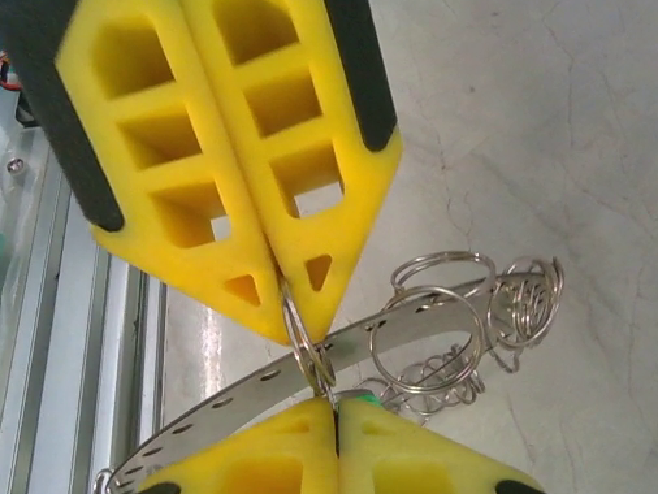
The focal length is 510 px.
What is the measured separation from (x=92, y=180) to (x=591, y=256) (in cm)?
22.7

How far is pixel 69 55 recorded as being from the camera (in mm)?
73

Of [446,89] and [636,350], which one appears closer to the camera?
[636,350]

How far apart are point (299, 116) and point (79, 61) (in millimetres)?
34

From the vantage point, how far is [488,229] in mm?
251

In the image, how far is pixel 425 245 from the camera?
25.3cm

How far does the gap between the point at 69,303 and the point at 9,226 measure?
2.61 inches

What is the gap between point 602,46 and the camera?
0.29m

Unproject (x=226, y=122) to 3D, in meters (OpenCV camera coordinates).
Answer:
(-0.016, -0.019, 0.078)

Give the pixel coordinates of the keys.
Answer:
(440,313)

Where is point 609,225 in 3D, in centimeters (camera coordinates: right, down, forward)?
(13.5, -1.0, 24.4)

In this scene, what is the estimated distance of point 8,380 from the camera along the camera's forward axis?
0.25 meters

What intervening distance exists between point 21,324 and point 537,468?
25.6 centimetres

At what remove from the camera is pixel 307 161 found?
0.08 metres

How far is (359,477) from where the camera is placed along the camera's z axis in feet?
0.21

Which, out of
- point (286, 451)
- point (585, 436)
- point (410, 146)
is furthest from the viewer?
point (410, 146)

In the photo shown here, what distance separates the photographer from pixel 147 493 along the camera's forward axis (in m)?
0.06

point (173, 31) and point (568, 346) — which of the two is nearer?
point (173, 31)
